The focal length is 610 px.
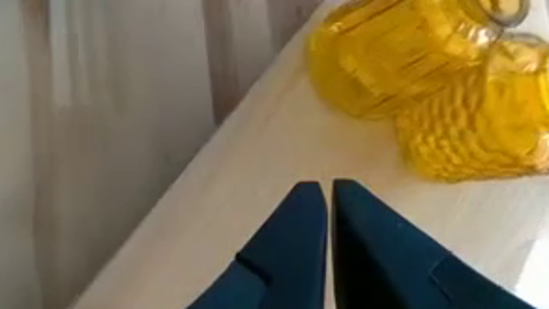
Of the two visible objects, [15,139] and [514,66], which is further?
[15,139]

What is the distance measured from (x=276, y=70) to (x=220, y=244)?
9.6cm

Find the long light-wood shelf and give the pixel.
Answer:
[446,240]

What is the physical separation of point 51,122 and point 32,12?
6.1 cm

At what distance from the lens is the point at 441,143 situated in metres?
0.32

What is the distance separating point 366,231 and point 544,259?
0.41 metres

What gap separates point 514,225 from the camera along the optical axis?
376 millimetres

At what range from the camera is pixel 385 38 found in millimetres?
281

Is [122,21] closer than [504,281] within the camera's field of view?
Yes

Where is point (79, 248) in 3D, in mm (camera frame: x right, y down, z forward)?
(-96, 46, 305)

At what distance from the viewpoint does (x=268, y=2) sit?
383 millimetres

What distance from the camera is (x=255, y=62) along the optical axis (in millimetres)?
370

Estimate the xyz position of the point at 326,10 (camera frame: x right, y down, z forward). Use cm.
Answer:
(3.0, -8.3, 34.4)

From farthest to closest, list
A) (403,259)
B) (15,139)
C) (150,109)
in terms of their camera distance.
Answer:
(150,109) → (15,139) → (403,259)

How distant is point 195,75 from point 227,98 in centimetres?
2.3

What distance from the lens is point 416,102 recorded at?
0.32m

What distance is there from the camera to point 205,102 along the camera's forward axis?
35.0 centimetres

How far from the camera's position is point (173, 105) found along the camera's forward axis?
1.120 feet
